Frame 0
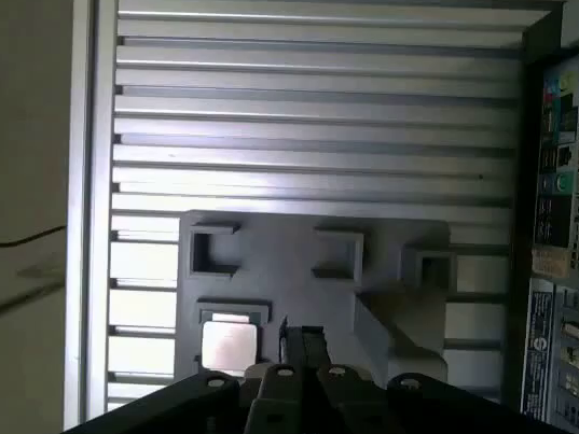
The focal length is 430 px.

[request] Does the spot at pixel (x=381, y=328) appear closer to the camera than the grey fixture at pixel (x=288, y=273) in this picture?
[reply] Yes
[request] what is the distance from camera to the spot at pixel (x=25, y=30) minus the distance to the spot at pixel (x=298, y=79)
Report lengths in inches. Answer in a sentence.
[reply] The difference in camera distance, the spot at pixel (x=25, y=30) minus the spot at pixel (x=298, y=79), is 30.8 inches.
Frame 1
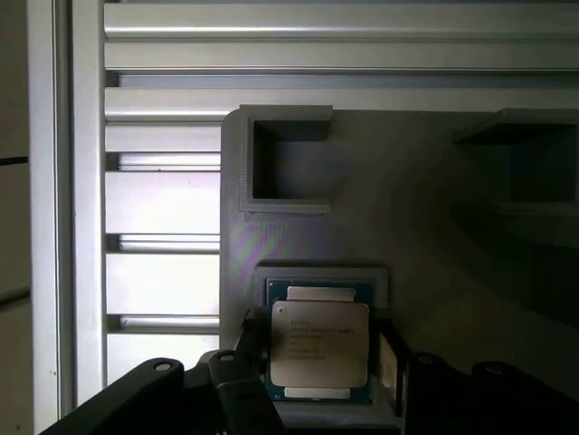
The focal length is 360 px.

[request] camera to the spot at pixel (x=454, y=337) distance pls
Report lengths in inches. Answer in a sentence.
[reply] Looking through the camera, the spot at pixel (x=454, y=337) is about 6.6 inches away.
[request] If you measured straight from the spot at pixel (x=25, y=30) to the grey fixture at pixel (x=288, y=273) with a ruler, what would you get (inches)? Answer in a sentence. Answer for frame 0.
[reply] Measured in 3D, the distance from the spot at pixel (x=25, y=30) to the grey fixture at pixel (x=288, y=273) is 47.5 inches.
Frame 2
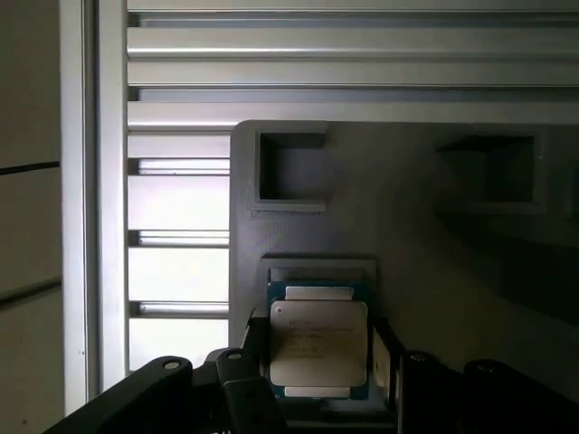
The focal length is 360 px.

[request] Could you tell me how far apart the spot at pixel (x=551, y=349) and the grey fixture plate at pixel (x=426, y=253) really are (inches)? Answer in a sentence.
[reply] The vector from the spot at pixel (x=551, y=349) to the grey fixture plate at pixel (x=426, y=253) has a length of 3.4 inches.
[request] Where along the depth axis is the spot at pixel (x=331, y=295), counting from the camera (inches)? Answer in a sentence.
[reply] In camera coordinates, the spot at pixel (x=331, y=295) has a depth of 6.3 inches.
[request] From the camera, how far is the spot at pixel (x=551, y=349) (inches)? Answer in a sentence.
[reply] The distance between the lens and the spot at pixel (x=551, y=349) is 7.5 inches.
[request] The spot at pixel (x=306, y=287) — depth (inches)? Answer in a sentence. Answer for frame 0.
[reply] The spot at pixel (x=306, y=287) is at a depth of 13.5 inches.
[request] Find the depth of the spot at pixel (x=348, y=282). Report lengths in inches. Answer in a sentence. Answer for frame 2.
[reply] The spot at pixel (x=348, y=282) is at a depth of 6.4 inches.
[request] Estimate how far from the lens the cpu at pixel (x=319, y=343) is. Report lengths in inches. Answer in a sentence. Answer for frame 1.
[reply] The cpu at pixel (x=319, y=343) is at a depth of 6.1 inches.
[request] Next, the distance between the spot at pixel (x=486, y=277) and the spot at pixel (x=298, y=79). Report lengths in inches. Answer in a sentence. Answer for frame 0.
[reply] Between the spot at pixel (x=486, y=277) and the spot at pixel (x=298, y=79), the distance is 8.7 inches.
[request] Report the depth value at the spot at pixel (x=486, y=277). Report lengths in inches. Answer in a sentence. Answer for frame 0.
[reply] Looking through the camera, the spot at pixel (x=486, y=277) is about 13.9 inches away.
